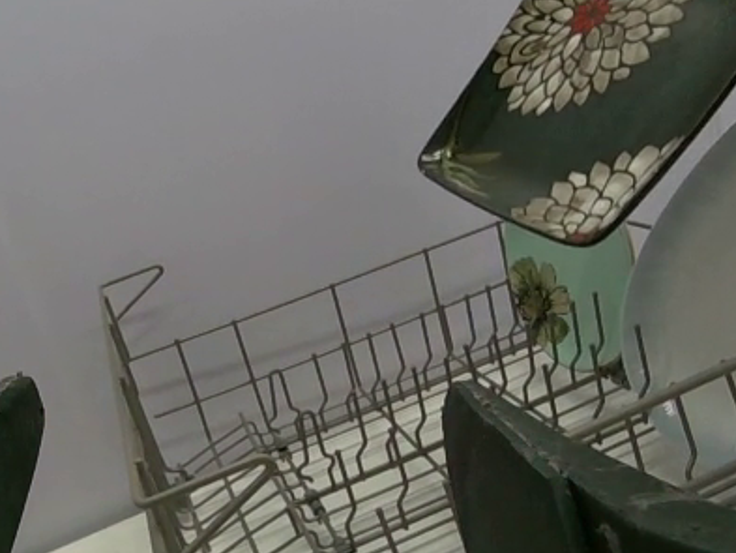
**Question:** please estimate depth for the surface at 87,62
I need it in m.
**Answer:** 0.647 meters

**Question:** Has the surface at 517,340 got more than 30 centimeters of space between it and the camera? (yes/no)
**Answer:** yes

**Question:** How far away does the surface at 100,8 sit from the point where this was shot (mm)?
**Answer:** 644 millimeters

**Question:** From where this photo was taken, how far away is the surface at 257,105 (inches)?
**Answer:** 28.2 inches

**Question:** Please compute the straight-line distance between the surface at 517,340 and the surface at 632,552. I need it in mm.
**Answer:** 786 millimeters

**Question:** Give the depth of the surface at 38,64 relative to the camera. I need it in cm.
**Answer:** 63.0 centimeters

